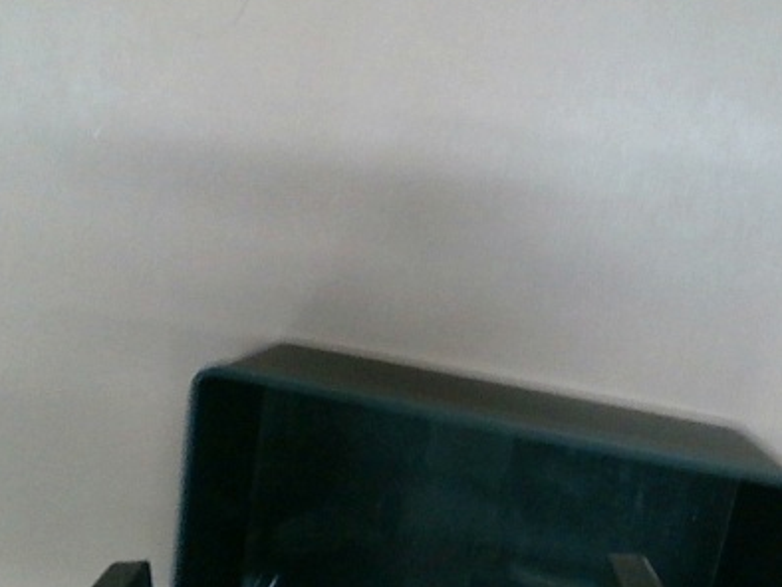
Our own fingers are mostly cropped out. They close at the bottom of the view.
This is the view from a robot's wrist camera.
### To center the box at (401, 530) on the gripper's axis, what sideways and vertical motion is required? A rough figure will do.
Move 1 cm to the left and 14 cm down.

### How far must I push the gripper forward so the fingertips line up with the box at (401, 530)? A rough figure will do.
That'd be 32 cm.

